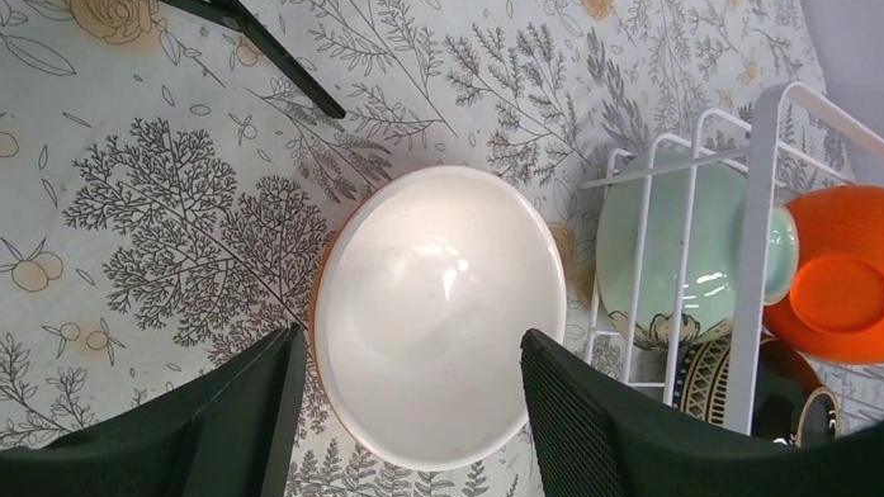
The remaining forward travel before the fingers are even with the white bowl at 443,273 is 8.2 centimeters.
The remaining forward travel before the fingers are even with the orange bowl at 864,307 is 10.1 centimeters.
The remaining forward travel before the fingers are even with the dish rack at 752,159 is 9.5 centimeters.
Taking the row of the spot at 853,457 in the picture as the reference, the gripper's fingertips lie above it.
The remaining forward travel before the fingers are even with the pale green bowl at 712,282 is 8.9 centimeters.
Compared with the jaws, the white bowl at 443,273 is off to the right.
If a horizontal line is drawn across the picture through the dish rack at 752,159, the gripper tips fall below it.
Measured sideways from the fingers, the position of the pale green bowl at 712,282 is 15.2 centimeters right.
